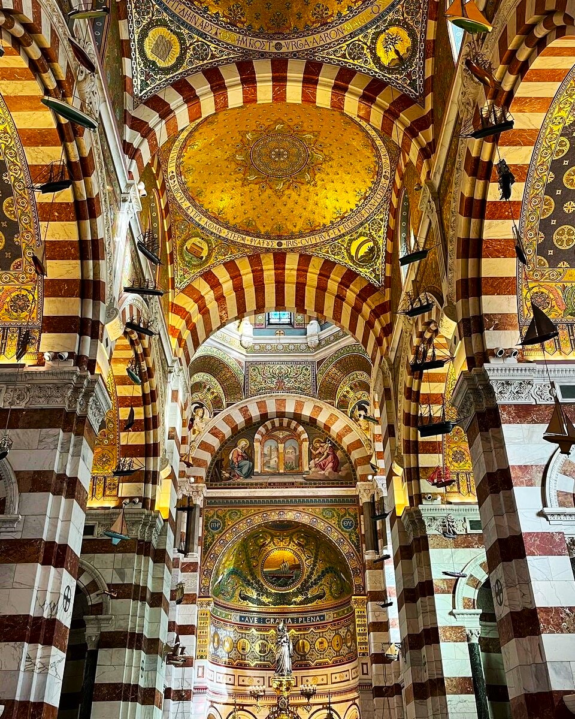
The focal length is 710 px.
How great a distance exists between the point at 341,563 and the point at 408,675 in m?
9.23

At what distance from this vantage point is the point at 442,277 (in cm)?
953

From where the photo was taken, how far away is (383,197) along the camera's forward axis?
13.6 metres

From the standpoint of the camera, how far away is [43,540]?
24.4 ft

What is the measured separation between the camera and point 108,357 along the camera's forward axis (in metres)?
9.05

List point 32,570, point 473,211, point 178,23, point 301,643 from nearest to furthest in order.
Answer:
point 32,570, point 473,211, point 178,23, point 301,643

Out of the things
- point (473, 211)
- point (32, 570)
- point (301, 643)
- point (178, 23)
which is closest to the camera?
point (32, 570)

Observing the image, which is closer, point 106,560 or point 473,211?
point 473,211

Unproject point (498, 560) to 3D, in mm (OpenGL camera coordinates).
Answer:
(2243, -2134, -7570)

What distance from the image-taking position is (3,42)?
698 cm

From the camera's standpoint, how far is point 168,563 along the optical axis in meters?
12.5

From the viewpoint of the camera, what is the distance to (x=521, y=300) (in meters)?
8.72

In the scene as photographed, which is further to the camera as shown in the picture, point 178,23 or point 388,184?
point 388,184

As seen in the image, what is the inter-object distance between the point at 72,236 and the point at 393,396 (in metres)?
7.24

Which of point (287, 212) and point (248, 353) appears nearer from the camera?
point (287, 212)

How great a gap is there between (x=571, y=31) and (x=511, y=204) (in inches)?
85.2

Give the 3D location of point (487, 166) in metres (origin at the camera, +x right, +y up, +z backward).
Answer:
(2.35, 2.27, -8.38)

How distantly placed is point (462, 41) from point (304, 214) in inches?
242

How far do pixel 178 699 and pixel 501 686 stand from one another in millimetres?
8368

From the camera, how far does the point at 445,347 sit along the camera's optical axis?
11.7 m

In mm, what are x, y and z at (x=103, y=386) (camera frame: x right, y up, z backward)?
(-2186, -324, -8461)

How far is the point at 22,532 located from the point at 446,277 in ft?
19.5

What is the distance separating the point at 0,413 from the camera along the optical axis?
8.14m
